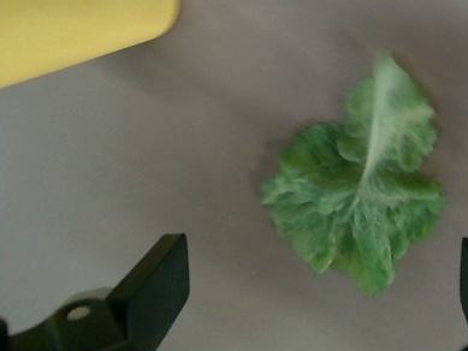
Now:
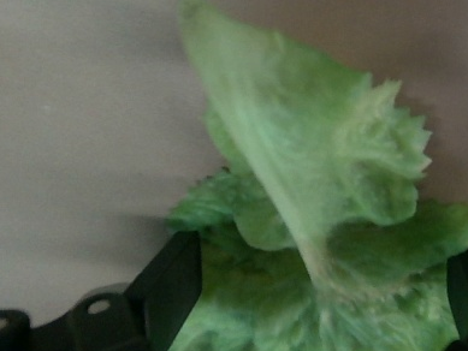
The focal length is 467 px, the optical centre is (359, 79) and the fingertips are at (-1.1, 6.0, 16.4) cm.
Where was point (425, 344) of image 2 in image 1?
[390, 235]
